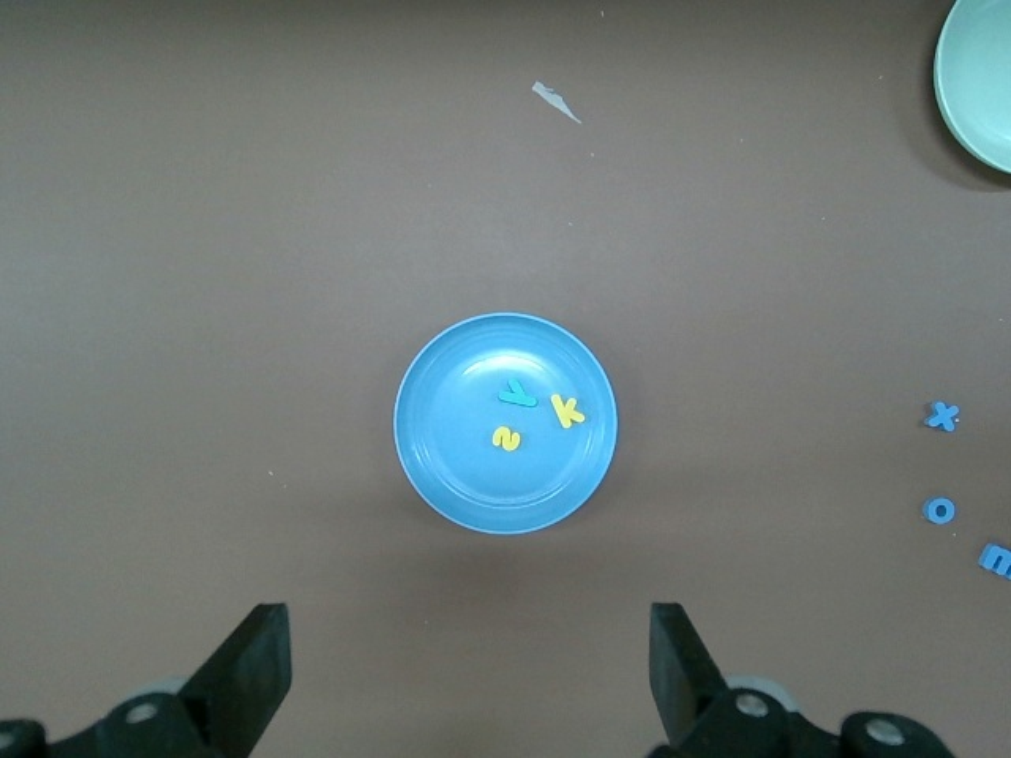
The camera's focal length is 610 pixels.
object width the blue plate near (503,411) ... 19.7 cm.
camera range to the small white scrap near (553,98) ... 54.8 cm.
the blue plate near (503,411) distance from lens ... 55.7 cm.
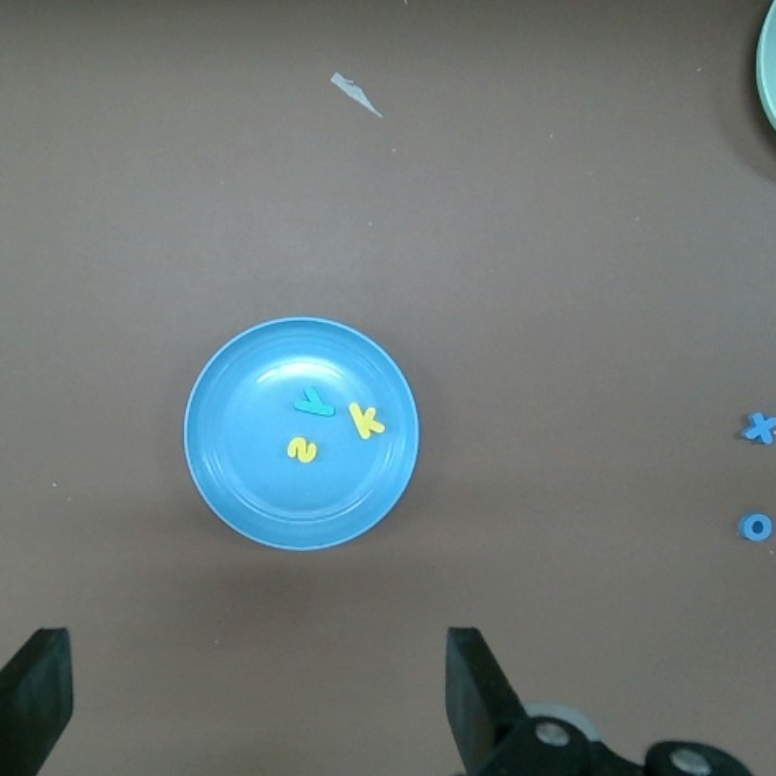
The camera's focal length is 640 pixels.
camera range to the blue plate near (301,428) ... 55.2 cm.
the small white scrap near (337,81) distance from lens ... 53.9 cm.
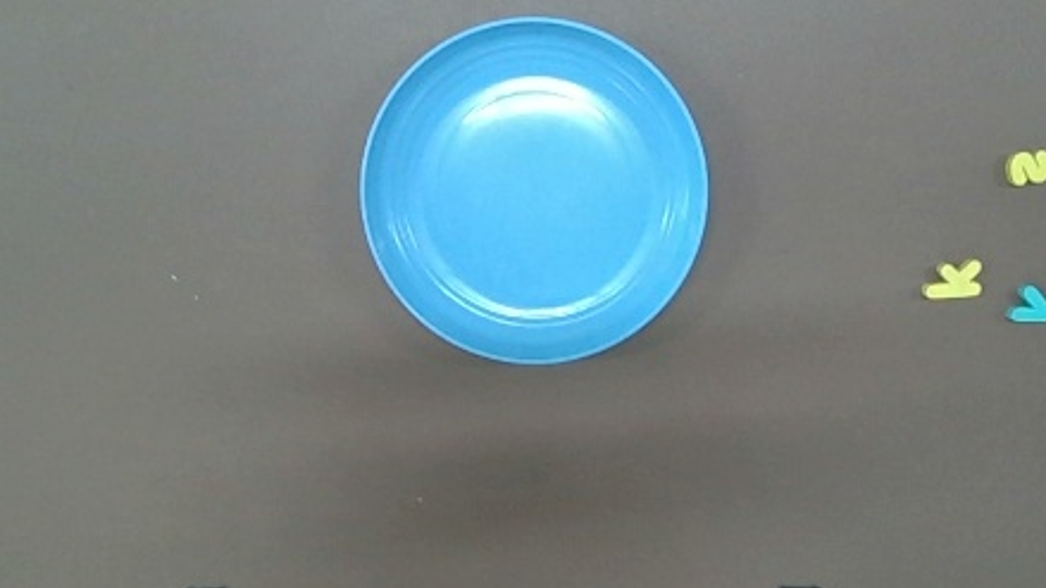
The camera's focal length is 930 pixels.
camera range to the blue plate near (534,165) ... 53.9 cm.
